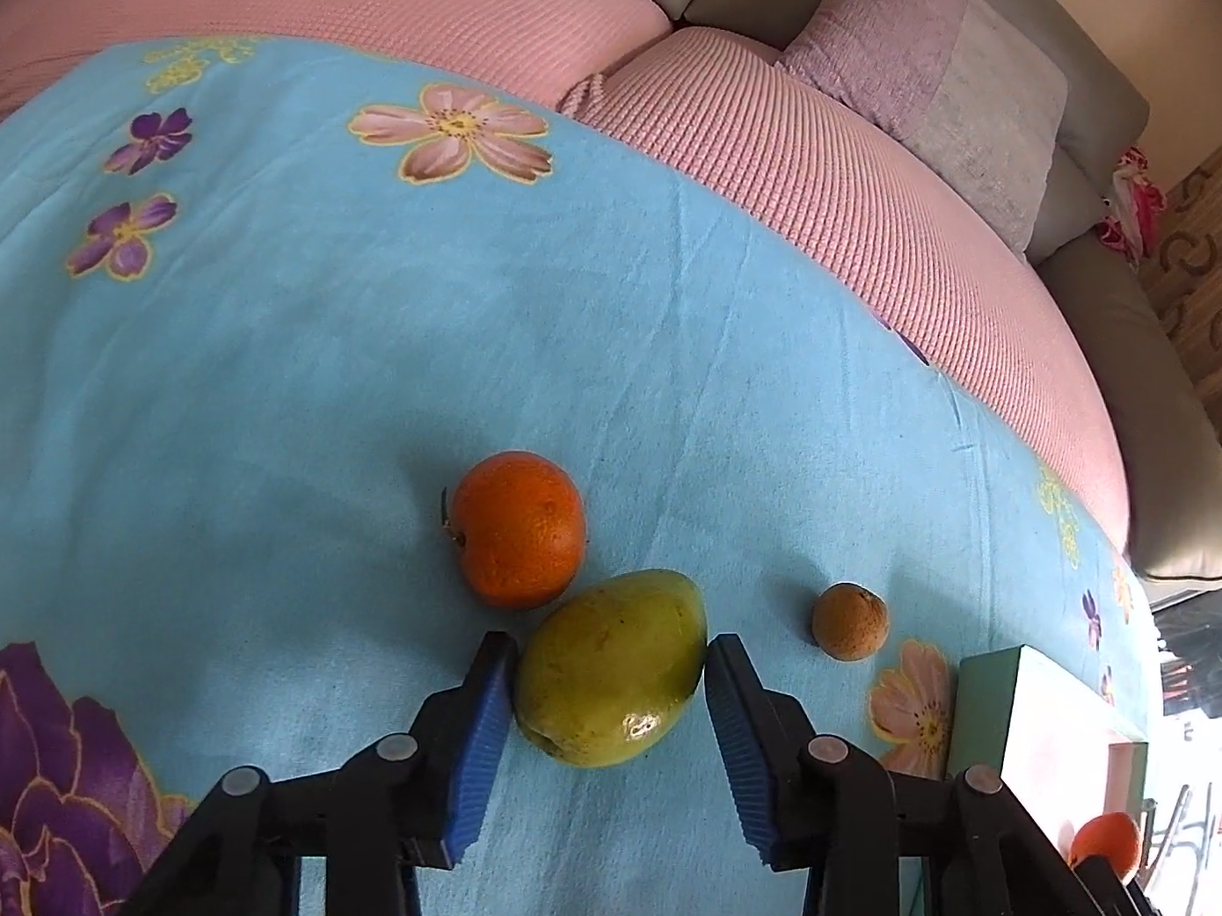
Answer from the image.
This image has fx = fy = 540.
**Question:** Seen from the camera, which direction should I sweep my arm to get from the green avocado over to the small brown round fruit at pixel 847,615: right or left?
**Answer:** Right

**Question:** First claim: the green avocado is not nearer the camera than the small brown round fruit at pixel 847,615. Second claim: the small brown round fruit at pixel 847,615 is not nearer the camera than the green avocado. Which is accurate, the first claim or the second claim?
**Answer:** The second claim

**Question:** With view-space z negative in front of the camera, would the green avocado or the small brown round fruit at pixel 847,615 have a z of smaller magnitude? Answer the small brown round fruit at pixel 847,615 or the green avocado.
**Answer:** The green avocado

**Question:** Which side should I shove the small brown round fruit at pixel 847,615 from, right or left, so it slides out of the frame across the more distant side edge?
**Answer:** Right

